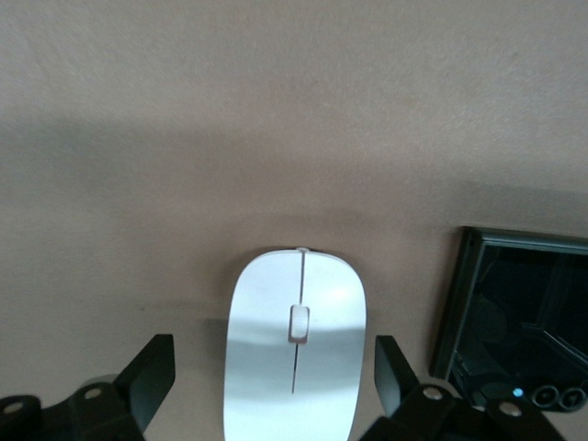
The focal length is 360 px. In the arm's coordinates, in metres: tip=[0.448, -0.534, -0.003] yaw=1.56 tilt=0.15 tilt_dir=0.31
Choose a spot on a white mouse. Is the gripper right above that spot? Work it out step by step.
White mouse: at (296, 354)
Where the gripper would land: (274, 359)
Gap right in the image ≈ 0.009 m
Gap up in the image ≈ 0.016 m
Image right, in the arm's axes = (cos(yaw), sin(yaw)) = (cos(1.56), sin(1.56)) = (0.011, 1.000)
Image up, in the arm's axes = (-sin(yaw), cos(yaw)) = (-1.000, 0.011)
Move = gap right × image right + gap up × image up = 0.009 × (0.011, 1.000) + 0.016 × (-1.000, 0.011) = (-0.016, 0.009) m
New position = tip + move = (0.448, -0.534) + (-0.016, 0.009) = (0.432, -0.525) m
Distance to move = √((-0.016)² + 0.009²) = 0.018 m
Lined up (within 0.02 m)? 0.018 < 0.02, so yes
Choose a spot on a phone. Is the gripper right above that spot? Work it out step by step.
Phone: at (515, 317)
Where the gripper would land: (274, 359)
Gap right in the image ≈ 0.108 m
Gap up in the image ≈ 0.020 m
Image right, in the arm's axes = (cos(yaw), sin(yaw)) = (cos(1.56), sin(1.56)) = (0.011, 1.000)
Image up, in the arm's axes = (-sin(yaw), cos(yaw)) = (-1.000, 0.011)
Move = gap right × image right + gap up × image up = 0.108 × (0.011, 1.000) + 0.020 × (-1.000, 0.011) = (-0.019, 0.108) m
New position = tip + move = (0.448, -0.534) + (-0.019, 0.108) = (0.429, -0.426) m
Distance to move = √((-0.019)² + 0.108²) = 0.110 m
Lined up (within 0.02 m)? 0.110 ≥ 0.02, so no
